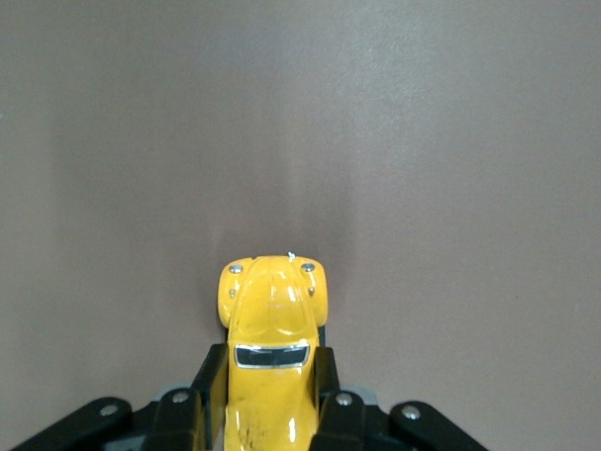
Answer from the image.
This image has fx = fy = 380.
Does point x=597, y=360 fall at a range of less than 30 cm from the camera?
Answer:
yes
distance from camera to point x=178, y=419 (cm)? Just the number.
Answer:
10.6
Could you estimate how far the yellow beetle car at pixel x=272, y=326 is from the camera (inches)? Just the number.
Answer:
5.9
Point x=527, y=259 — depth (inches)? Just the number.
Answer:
7.1
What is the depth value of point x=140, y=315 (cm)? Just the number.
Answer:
17.7
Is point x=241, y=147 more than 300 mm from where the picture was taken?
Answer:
no
